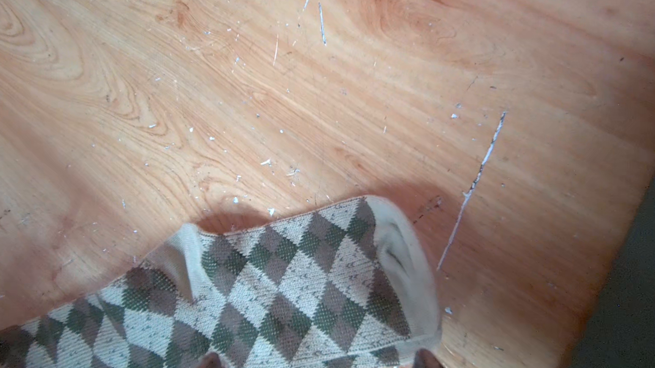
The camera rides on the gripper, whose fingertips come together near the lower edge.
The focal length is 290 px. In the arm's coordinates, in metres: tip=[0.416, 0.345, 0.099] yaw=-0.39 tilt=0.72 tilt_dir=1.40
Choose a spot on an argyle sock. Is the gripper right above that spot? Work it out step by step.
Argyle sock: at (307, 295)
Where the gripper would land: (340, 329)
Gap right in the picture ≈ -0.019 m
Gap up in the picture ≈ 0.017 m
Picture right, in the arm's axes = (cos(yaw), sin(yaw)) = (cos(-0.39), sin(-0.39)) = (0.925, -0.380)
Picture up, in the arm's axes = (-sin(yaw), cos(yaw)) = (0.380, 0.925)
Move = gap right × picture right + gap up × picture up = -0.019 × (0.925, -0.380) + 0.017 × (0.380, 0.925) = (-0.011, 0.023) m
Target = tip + move = (0.416, 0.345) + (-0.011, 0.023) = (0.405, 0.368) m
Length of the move = √((-0.011)² + 0.023²) = 0.025 m
Lined up (within 0.02 m)? 0.025 ≥ 0.02, so no
